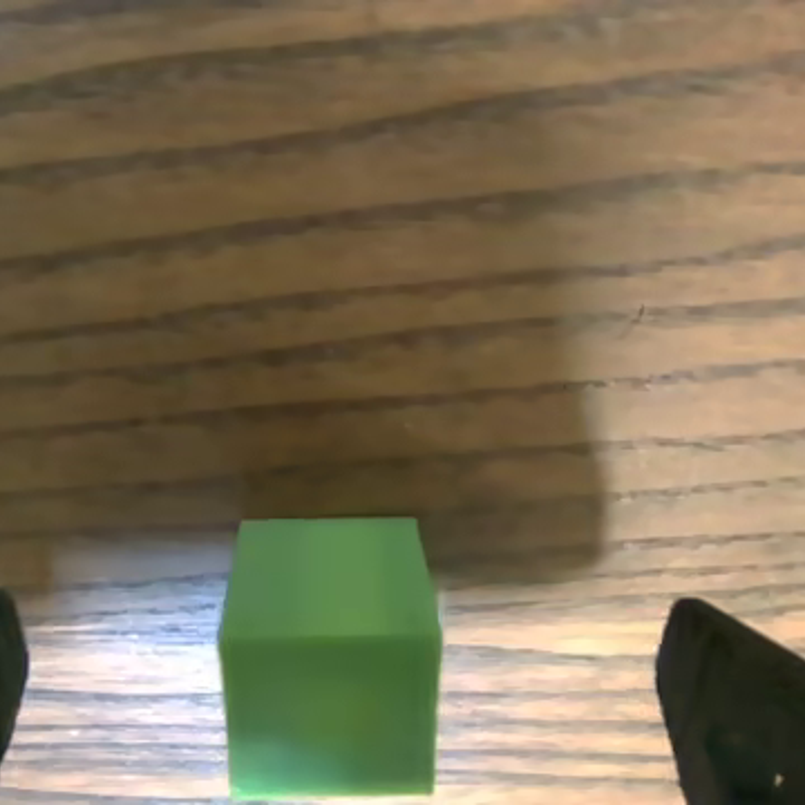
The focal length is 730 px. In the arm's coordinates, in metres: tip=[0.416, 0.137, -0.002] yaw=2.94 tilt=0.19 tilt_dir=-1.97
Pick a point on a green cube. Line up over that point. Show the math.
Green cube: at (329, 649)
Spot straight below the gripper: (338, 634)
Gap right in the picture ≈ -0.001 m
Gap up in the picture ≈ 0.009 m (as if seen from straight overhead; perspective puts the point's pixel below the landing spot)
Picture right, in the arm's axes = (cos(yaw), sin(yaw)) = (cos(2.94), sin(2.94)) = (-0.980, 0.200)
Picture up, in the arm's axes = (-sin(yaw), cos(yaw)) = (-0.200, -0.980)
Move = gap right * picture right + gap up * picture up = -0.001 * (-0.980, 0.200) + 0.009 * (-0.200, -0.980) = (-0.001, -0.009) m
New position = tip + move = (0.416, 0.137) + (-0.001, -0.009) = (0.415, 0.128) m
Length of the move = sqrt((-0.001)^2 + (-0.009)^2) = 0.009 m
Lined up before the move (within 0.02 m)? 0.009 < 0.02, so yes
